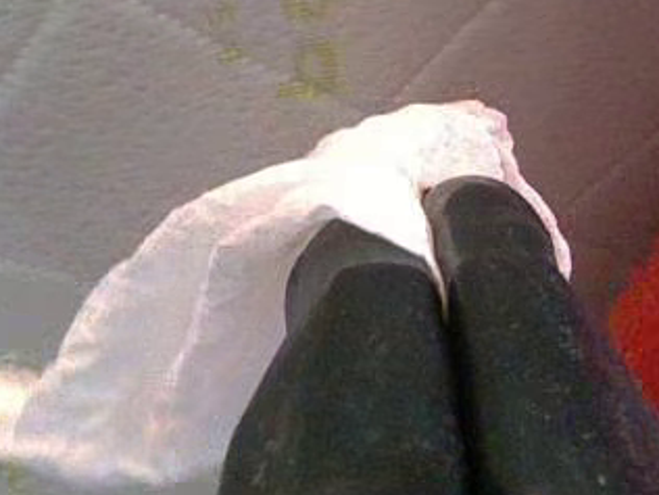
- How far does the camera sit from the spot at pixel 13,308? Use a full sentence.
- The z-distance from the camera to the spot at pixel 13,308 is 30.6 cm.
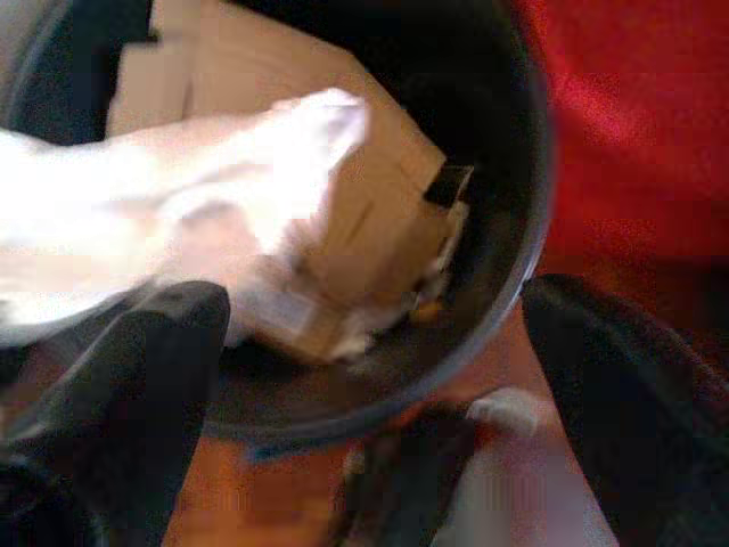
- How far does the camera sit from the spot at pixel 543,174? Use a full sentence.
- The z-distance from the camera to the spot at pixel 543,174 is 20.5 cm.
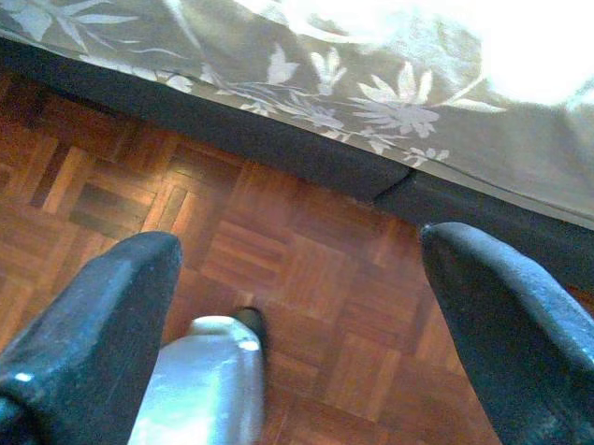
- How far does the camera sit from the spot at pixel 178,142? Use a full sentence.
- The z-distance from the camera to the spot at pixel 178,142 is 68.5 cm.
